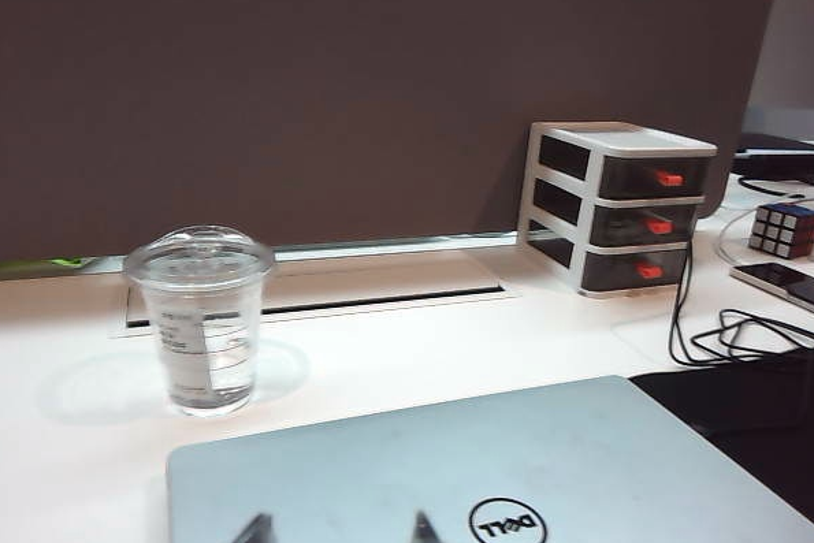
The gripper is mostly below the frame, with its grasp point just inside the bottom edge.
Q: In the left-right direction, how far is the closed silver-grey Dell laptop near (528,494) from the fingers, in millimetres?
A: right 76mm
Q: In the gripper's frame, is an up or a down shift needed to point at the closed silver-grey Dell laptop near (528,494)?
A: down
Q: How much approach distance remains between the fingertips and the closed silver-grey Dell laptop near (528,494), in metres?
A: 0.179m
